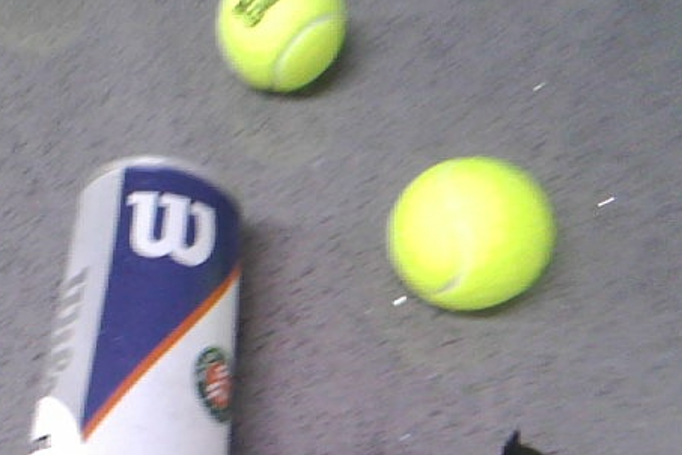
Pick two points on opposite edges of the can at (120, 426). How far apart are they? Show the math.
Physical span ≈ 7.0 cm
Edge pixels: (35, 414), (227, 442)
Span in the image = √((227 − 35)² + (442 − 414)²) = 194 px
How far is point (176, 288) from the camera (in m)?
0.281
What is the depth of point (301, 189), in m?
0.386
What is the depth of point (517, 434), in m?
0.301
